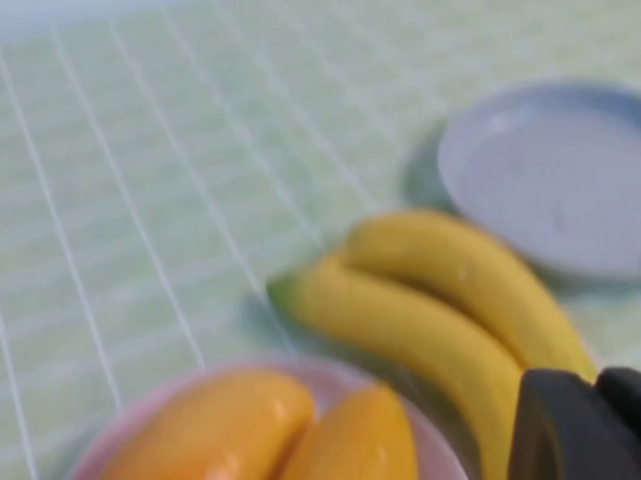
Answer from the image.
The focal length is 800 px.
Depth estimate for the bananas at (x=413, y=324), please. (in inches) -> Roughly 15.9 inches.
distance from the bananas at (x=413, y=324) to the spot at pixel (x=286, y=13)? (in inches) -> roughly 16.2 inches
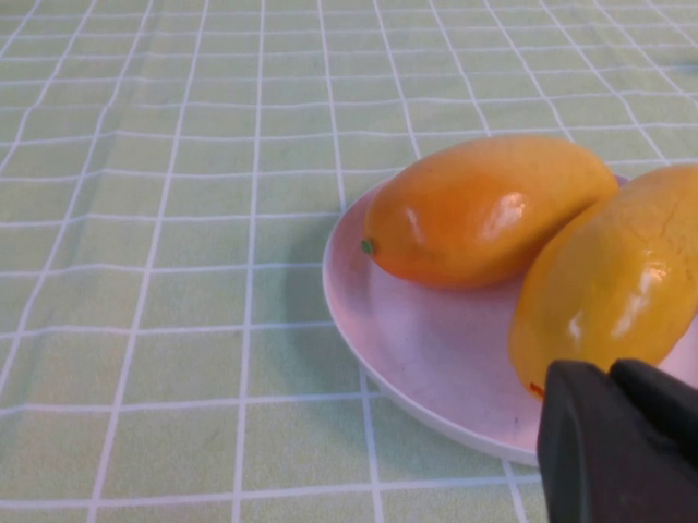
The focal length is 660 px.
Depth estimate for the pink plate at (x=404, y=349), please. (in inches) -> Roughly 11.0 inches.
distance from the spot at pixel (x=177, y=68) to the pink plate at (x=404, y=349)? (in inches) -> roughly 12.2 inches
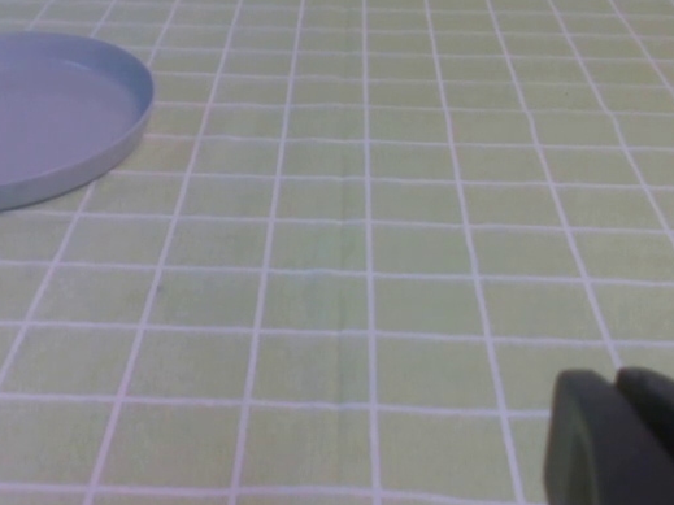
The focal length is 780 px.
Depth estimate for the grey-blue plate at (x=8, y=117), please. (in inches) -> Roughly 18.1 inches.
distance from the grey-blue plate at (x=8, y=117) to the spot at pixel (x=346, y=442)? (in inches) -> roughly 12.0 inches
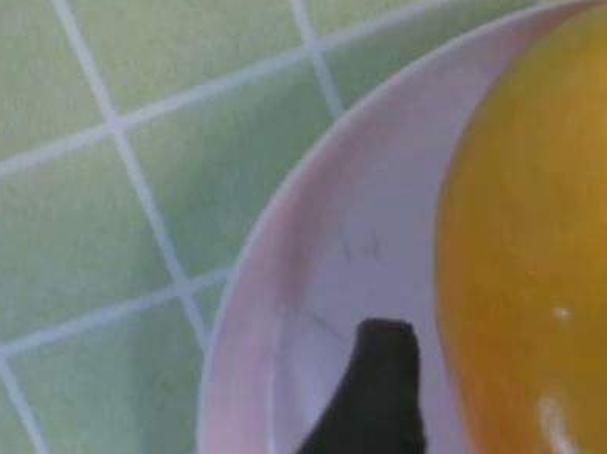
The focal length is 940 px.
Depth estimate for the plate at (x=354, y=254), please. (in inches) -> Roughly 8.3 inches.
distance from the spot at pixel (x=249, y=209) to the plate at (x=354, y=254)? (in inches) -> roughly 1.1 inches
